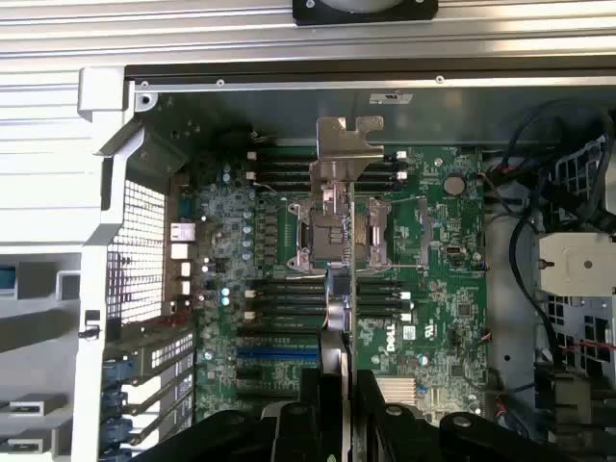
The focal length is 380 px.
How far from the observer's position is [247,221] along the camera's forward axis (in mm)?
382

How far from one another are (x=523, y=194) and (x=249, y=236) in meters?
0.274

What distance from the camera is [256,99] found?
10.17 inches

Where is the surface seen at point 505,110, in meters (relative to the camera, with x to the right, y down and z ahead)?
(0.147, -0.093, 0.279)

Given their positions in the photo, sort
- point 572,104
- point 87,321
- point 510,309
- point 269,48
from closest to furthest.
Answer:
point 87,321 < point 572,104 < point 510,309 < point 269,48

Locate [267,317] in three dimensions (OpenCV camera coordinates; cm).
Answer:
(-4.0, 8.1, 37.4)

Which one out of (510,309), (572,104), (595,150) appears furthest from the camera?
(510,309)

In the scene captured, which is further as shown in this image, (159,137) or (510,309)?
(510,309)

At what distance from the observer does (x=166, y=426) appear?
1.028 feet

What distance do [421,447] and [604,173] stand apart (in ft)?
0.943

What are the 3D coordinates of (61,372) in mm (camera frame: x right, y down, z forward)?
(-263, 146, 401)

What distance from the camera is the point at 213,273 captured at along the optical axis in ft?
1.245

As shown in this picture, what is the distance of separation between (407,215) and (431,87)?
15.6 cm

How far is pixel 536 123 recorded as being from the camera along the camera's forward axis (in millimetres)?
306

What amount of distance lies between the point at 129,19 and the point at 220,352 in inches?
15.61

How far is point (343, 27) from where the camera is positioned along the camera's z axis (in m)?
0.419

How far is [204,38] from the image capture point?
43.0 centimetres

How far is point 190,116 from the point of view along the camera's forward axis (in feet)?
1.006

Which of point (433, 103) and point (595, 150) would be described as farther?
point (595, 150)

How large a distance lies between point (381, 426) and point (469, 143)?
13.45 inches

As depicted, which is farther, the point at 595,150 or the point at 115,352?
the point at 595,150

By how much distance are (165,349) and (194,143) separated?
0.185 metres

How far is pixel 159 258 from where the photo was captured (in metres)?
0.341
